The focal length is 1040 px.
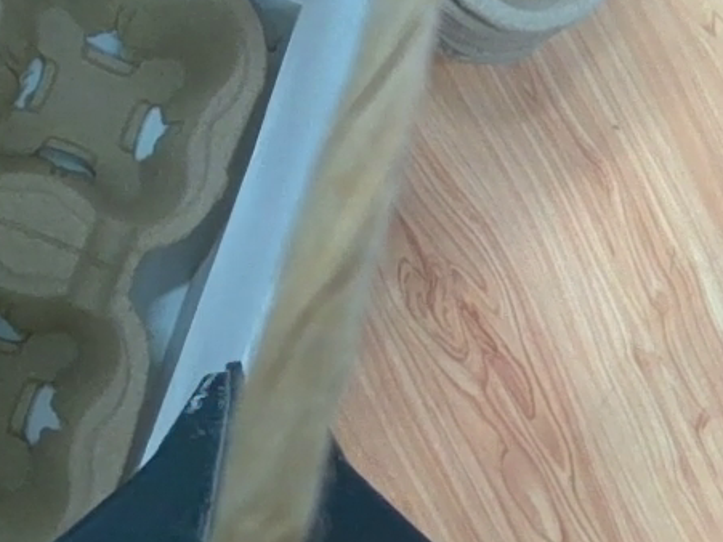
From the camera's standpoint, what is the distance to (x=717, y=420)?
453 mm

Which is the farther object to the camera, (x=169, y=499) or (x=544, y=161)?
(x=544, y=161)

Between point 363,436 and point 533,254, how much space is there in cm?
10.3

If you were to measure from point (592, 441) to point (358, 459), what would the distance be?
10.1cm

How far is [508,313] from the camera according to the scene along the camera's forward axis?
1.397 feet

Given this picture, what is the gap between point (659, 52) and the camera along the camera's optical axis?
0.46 meters

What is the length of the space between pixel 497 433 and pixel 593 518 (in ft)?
0.18

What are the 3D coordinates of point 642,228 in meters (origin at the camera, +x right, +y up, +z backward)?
(0.116, 0.018, -0.448)

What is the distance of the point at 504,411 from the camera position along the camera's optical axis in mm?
422

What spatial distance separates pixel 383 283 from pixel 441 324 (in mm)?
29

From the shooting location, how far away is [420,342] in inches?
16.25

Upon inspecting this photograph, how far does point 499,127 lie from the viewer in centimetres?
43.1

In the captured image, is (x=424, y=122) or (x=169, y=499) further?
(x=424, y=122)

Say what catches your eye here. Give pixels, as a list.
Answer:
- two-cup cardboard carrier (20, 226)

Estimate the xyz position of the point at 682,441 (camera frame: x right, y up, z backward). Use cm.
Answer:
(13.2, -7.1, -44.7)

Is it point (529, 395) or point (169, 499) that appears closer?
point (169, 499)

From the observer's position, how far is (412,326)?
0.41 metres

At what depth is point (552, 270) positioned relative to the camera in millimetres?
433
